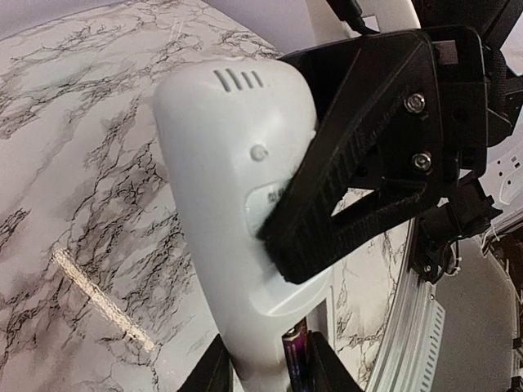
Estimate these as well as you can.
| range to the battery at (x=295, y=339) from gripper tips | 2 cm |
